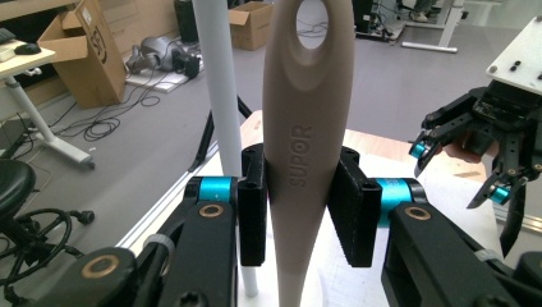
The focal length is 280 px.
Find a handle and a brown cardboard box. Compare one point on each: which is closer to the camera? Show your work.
Handle: at (307, 73), depth ≈ 7.3 cm
Brown cardboard box: at (87, 63), depth ≈ 183.9 cm
Depths: 7.3 < 183.9
Closer: handle
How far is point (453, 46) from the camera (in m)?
2.83
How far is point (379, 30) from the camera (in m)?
3.03
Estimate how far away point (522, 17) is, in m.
3.23
